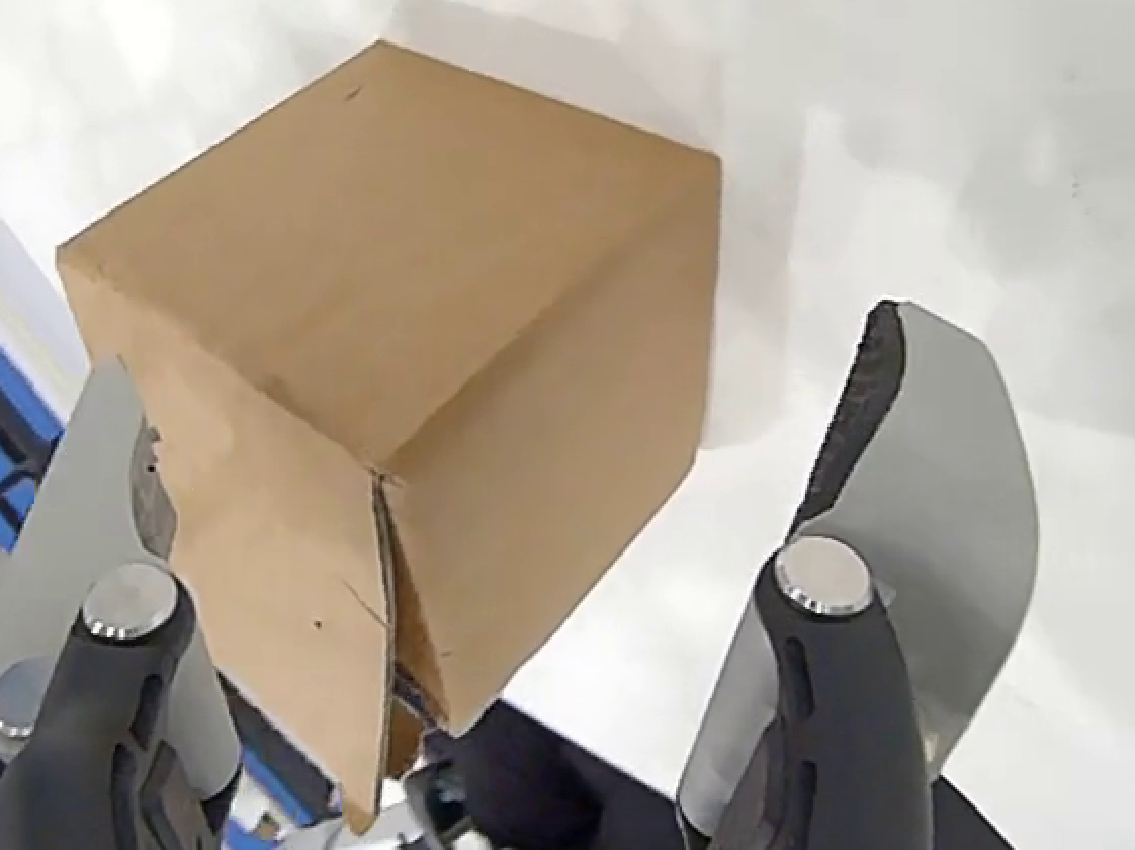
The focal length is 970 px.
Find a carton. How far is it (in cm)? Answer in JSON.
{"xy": [429, 284], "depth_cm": 14.1}
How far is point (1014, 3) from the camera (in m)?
0.109
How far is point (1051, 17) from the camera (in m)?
0.107
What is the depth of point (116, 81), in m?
0.311
